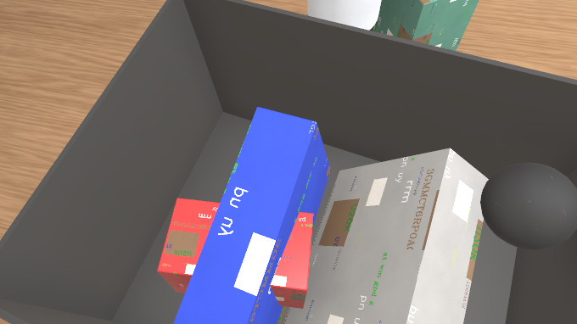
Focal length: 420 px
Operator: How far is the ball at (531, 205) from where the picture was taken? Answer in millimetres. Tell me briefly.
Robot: 318mm.
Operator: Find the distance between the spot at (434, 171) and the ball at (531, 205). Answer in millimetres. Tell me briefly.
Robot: Just about 76mm.
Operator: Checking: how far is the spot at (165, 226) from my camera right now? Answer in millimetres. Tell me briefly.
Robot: Roughly 507mm.
